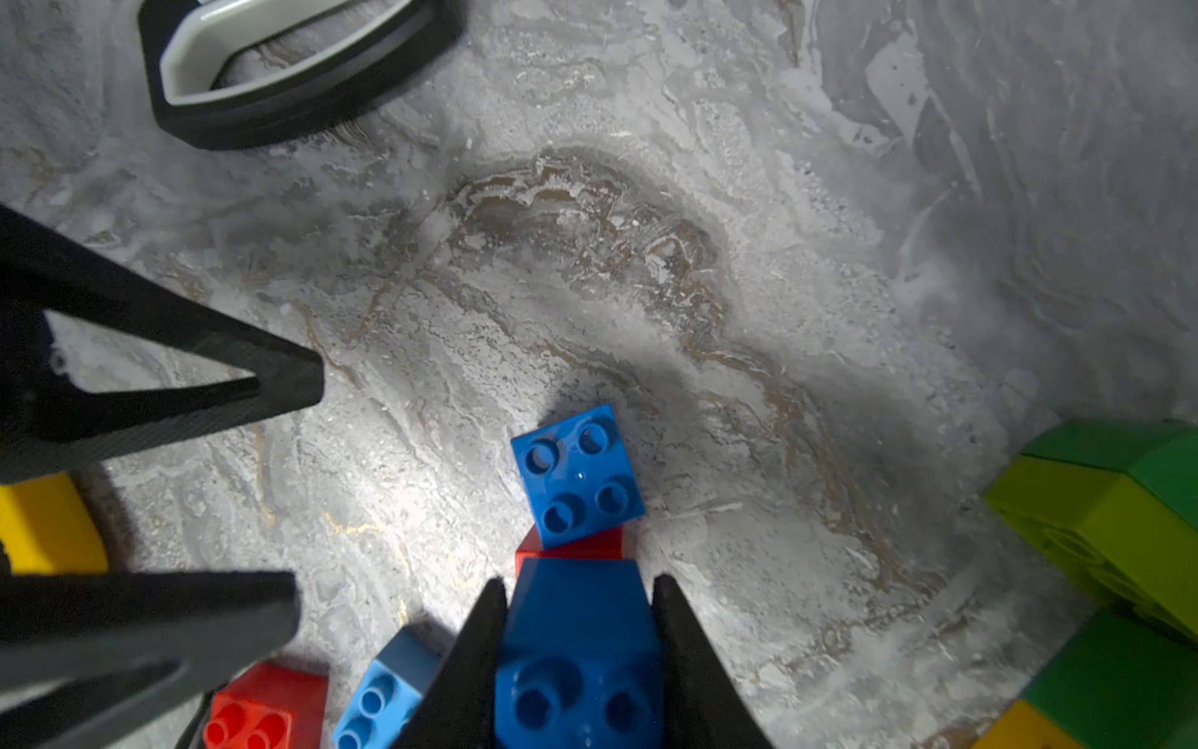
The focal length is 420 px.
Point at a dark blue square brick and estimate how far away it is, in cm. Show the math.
Location: (571, 459)
Edge pixels: (527, 493), (627, 459)
Span in pixels = √((627 − 527)² + (493 − 459)²) = 106 px
Real span ≈ 3.0 cm
Distance = focal length × real span ÷ span in pixels = 420 × 3.0 ÷ 106 = 11.9 cm
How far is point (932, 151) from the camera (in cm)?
15.0
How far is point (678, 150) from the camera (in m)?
0.160
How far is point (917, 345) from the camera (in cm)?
14.8
